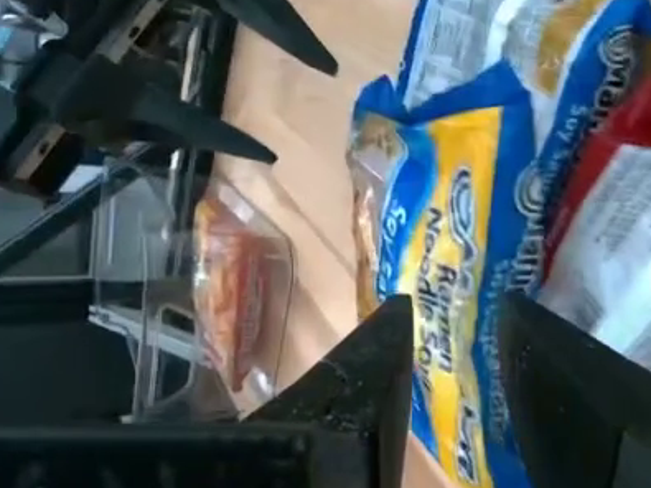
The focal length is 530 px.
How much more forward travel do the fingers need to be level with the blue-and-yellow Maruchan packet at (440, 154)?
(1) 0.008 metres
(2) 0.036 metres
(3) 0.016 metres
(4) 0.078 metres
(4) 0.078 metres

